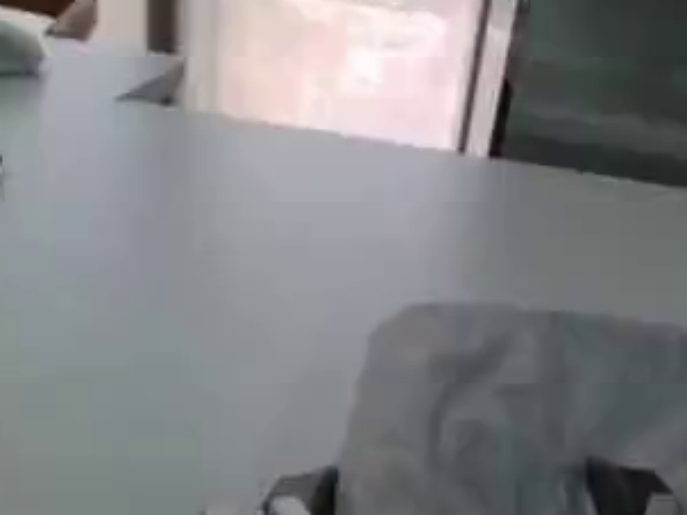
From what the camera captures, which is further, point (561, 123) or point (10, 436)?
point (561, 123)

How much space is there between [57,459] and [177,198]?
0.747 ft

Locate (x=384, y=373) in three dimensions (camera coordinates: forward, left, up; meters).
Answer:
(0.286, -0.016, -0.045)

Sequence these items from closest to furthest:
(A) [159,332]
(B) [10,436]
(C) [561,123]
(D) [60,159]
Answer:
(B) [10,436]
(A) [159,332]
(D) [60,159]
(C) [561,123]

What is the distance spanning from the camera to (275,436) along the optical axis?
9.86 inches

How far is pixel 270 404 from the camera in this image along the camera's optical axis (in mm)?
267

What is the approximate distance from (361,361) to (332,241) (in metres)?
0.121

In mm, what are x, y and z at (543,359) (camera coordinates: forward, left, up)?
(299, -82, -42)

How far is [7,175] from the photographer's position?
17.35 inches

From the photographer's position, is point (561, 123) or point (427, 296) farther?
point (561, 123)

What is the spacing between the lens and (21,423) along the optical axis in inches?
9.65

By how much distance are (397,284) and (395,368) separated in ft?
0.279

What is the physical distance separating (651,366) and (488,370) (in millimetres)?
72

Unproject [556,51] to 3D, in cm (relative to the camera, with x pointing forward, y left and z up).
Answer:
(143.9, -41.5, 39.9)

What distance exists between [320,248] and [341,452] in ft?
0.554

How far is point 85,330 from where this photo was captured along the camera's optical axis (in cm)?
30.0

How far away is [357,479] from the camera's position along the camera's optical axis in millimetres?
228

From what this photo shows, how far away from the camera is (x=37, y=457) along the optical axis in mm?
231

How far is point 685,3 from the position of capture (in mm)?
1373

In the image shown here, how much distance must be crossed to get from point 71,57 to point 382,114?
3.527ft

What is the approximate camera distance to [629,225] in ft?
1.613

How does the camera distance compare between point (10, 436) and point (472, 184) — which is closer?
point (10, 436)

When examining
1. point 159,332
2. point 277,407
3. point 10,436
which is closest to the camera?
point 10,436
